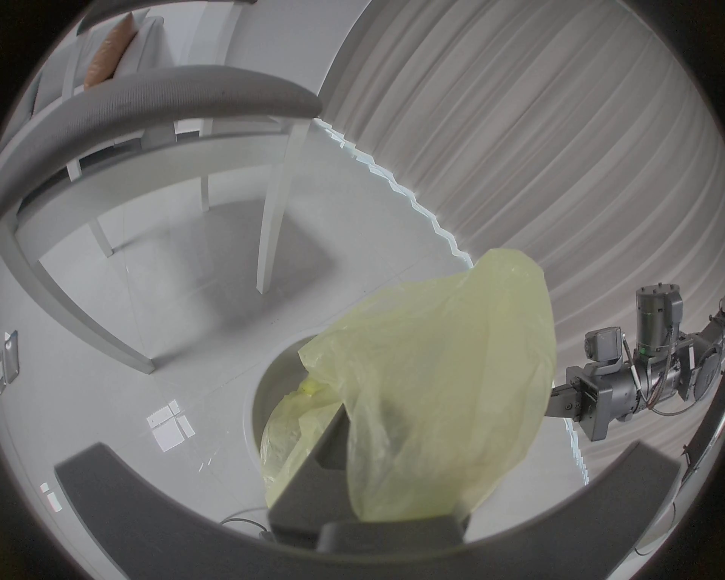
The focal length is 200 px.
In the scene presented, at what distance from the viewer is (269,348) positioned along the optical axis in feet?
1.376

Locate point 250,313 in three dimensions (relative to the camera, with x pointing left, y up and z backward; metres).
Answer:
(0.274, -0.056, -0.437)

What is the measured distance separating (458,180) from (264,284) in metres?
1.233

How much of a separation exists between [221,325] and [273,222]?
0.277 meters

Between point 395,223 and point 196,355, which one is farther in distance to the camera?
point 395,223

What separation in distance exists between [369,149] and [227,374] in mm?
1635

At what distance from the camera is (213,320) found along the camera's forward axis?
0.383m

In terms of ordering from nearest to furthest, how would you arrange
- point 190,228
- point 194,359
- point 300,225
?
point 194,359 → point 190,228 → point 300,225

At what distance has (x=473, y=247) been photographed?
1.143m

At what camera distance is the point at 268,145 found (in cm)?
18.3

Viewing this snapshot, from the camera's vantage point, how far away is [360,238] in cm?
79.0

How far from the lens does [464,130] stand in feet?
2.899

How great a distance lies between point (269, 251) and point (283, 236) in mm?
286

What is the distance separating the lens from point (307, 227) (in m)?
0.684

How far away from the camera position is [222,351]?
36.3cm

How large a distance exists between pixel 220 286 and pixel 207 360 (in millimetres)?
188

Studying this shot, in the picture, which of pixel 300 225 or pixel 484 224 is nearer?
pixel 300 225

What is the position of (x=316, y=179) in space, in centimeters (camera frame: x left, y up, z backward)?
(22.8, 56.1, -89.2)

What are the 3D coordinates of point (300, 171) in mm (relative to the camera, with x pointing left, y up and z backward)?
(315, 603, -870)

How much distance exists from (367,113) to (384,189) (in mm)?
680

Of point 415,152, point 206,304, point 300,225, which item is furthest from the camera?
point 415,152

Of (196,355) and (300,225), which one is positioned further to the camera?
(300,225)

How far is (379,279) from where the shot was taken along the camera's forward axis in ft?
2.337
